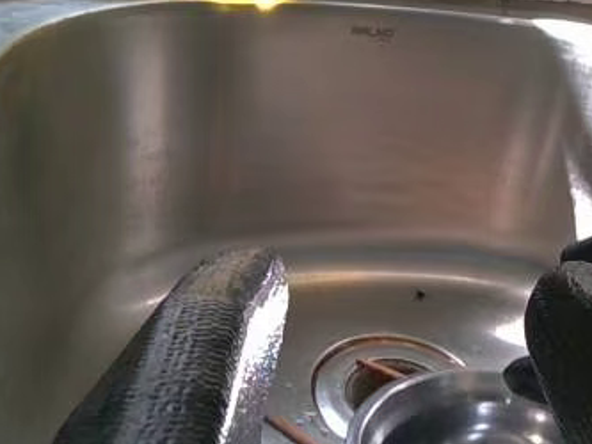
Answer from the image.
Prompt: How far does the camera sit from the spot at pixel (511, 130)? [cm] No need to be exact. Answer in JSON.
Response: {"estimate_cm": 51}

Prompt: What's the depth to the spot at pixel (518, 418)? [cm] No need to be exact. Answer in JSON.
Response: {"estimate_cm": 38}

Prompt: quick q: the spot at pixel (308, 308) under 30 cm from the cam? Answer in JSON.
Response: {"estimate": false}

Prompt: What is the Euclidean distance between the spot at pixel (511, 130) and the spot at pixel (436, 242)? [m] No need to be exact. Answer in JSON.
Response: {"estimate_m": 0.10}

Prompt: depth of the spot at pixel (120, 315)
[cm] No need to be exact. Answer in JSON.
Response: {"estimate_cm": 43}

